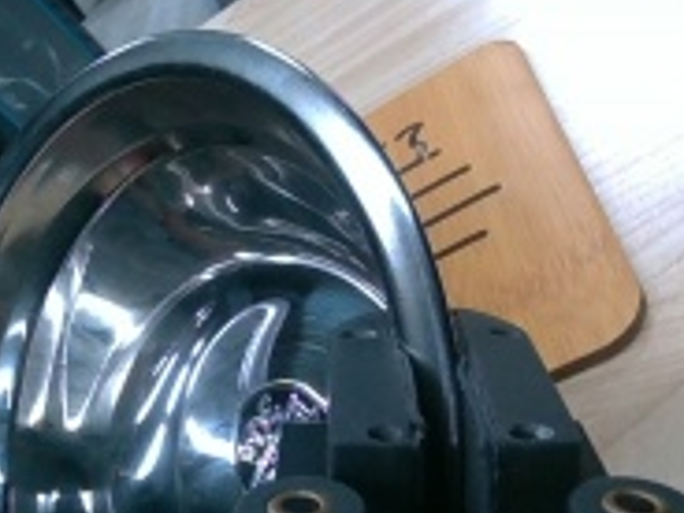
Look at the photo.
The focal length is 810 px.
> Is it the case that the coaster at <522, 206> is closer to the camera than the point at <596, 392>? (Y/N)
N
